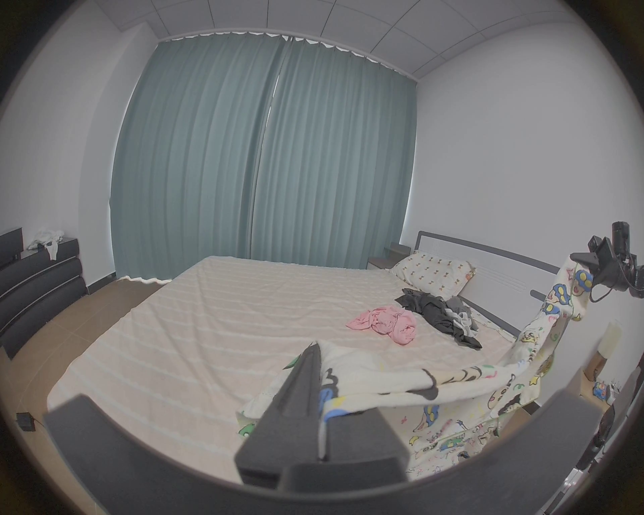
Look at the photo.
(1) Which has the larger depth value, the spot at 255,154 or the spot at 364,264?
Solution: the spot at 364,264
(2) Which has the larger depth value, the spot at 472,173 or the spot at 341,115?
Solution: the spot at 341,115
(3) Which has the larger depth value, the spot at 288,165 or the spot at 192,330?
Solution: the spot at 288,165
(4) Does the spot at 324,237 fall at a range of less than 2 feet from the camera?
Solution: no
(5) Measure the spot at 255,154 to the spot at 472,173, straight line.
Solution: roughly 6.1 feet
